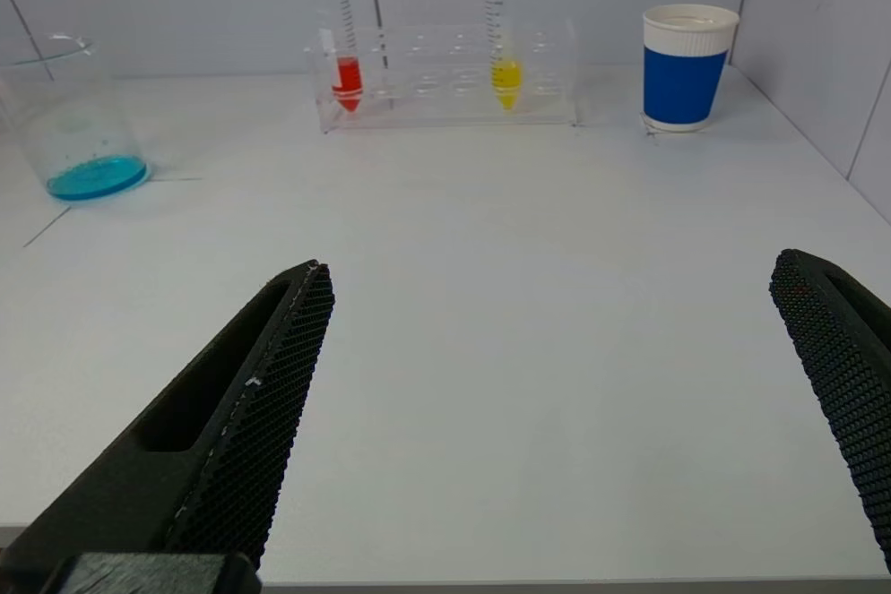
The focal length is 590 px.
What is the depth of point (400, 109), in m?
0.549
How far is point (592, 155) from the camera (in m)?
0.479
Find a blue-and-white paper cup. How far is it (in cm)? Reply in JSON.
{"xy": [687, 29], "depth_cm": 44.6}
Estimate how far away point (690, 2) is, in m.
0.631
